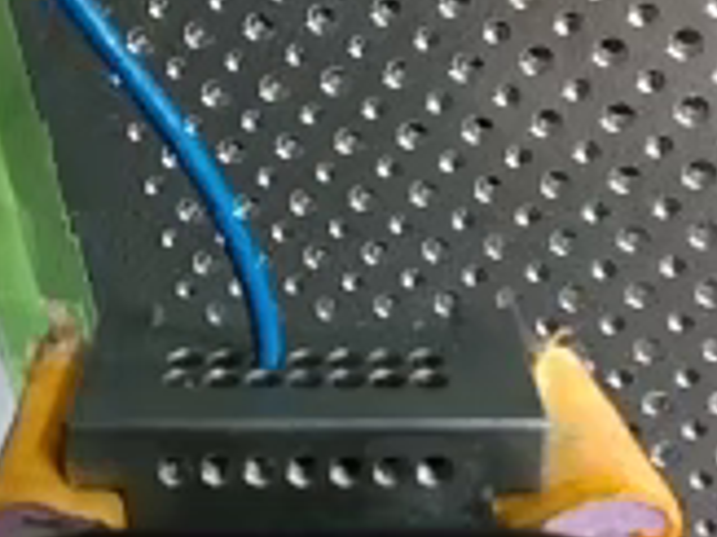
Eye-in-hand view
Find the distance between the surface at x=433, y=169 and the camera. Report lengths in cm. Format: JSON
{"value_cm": 40.3}

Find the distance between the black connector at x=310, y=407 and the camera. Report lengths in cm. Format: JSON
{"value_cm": 11.2}

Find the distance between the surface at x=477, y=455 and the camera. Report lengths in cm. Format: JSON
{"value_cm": 11.2}

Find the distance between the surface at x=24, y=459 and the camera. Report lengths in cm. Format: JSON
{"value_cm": 11.4}

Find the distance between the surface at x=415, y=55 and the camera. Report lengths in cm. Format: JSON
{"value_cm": 38.5}

